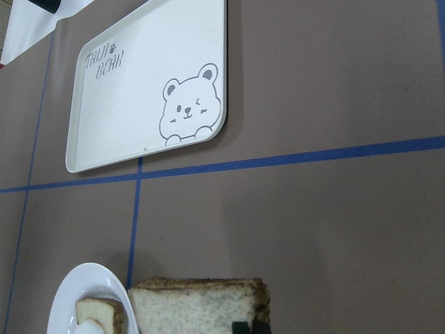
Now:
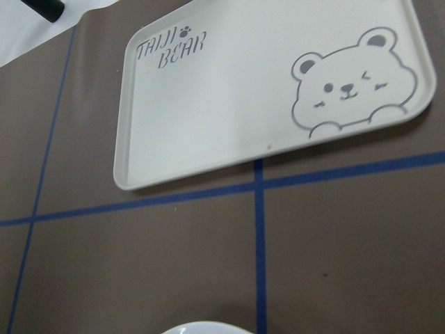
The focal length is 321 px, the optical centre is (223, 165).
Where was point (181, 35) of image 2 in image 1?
[110, 51]
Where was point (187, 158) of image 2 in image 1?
[106, 152]
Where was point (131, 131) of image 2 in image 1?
[79, 128]
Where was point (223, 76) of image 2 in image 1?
[129, 91]
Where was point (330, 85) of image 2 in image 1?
[180, 106]
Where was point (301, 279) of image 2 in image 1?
[150, 239]
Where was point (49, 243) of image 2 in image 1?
[36, 206]
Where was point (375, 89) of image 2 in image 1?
[200, 113]
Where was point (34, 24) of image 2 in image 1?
[41, 14]
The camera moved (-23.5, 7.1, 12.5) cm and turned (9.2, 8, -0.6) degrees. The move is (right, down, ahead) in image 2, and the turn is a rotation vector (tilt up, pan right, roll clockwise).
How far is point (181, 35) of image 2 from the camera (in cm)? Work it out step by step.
Same point in image 1: (110, 51)
Lens distortion: small
Without the rotation = (110, 51) rotated by (-9.2, -8, 0.6) degrees = (64, 100)
Shift in x = 64 − 181 = -117 px
Pixels from centre = 64 − 223 = -159 px
Depth = (focal length × move right − pixels from centre × move ahead) ÷ shift = (321 × (-23.5) − (-159) × 12.5) ÷ (-117) = (-7543.5 − (-1987.5)) ÷ (-117) = -5556 ÷ (-117) = 47.5 cm
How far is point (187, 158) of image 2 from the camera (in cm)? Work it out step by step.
Same point in image 1: (106, 152)
Lens distortion: small
Without the rotation = (106, 152) rotated by (-9.2, -8, 0.6) degrees = (51, 203)
Shift in x = 51 − 187 = -136 px
Pixels from centre = 51 − 223 = -172 px
Depth = (focal length × move right − pixels from centre × move ahead) ÷ shift = (321 × (-23.5) − (-172) × 12.5) ÷ (-136) = (-7543.5 − (-2150)) ÷ (-136) = -5393.5 ÷ (-136) = 39.7 cm
